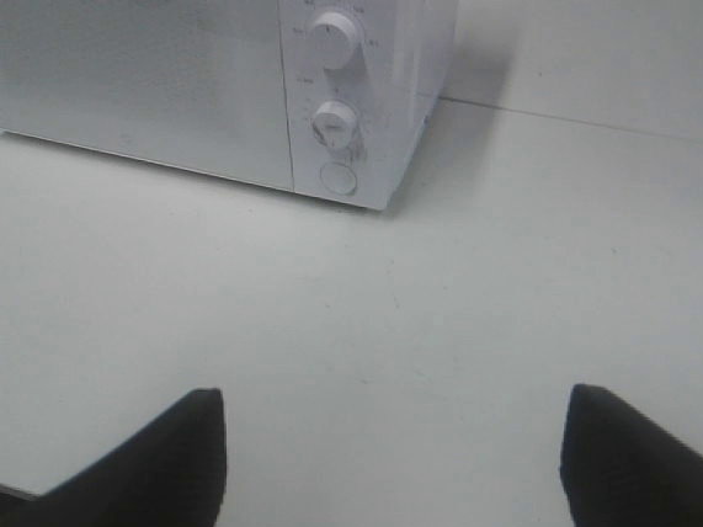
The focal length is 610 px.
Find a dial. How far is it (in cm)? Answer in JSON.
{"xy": [335, 122], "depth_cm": 50.4}
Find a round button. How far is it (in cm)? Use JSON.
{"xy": [337, 177], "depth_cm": 56.7}
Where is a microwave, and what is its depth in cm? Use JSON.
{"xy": [304, 97], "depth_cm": 51.5}
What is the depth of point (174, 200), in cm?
60.8
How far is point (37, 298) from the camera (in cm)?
51.4
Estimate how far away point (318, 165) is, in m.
0.563
